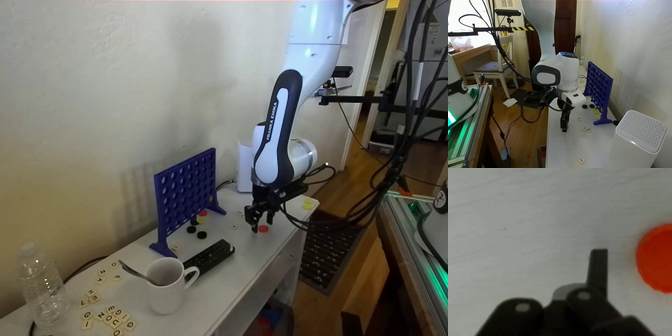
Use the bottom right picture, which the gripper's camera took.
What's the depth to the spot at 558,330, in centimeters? Roughly 11.9 centimeters from the viewpoint.
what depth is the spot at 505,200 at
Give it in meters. It's 0.171 meters away.
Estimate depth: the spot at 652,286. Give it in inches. Depth: 6.8 inches.
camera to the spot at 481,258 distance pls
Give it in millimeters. It's 184 millimeters away.
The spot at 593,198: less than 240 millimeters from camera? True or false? True.
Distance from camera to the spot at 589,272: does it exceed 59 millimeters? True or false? True.
